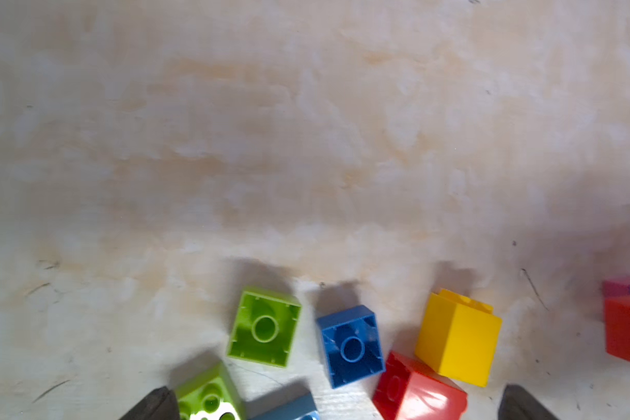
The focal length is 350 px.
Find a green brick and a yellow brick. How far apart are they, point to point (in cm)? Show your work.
Green brick: at (268, 313), depth ≈ 17.9 cm
Yellow brick: at (460, 328), depth ≈ 19.6 cm
Gap across the image ≈ 10.6 cm
Depth gap = 19.6 - 17.9 = 1.7 cm
Distance = √(gap across the image² + depth gap²) = √(10.6² + 1.7²) = 10.7 cm
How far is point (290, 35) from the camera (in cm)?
20.6
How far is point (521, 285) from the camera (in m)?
0.244
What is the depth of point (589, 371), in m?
0.258
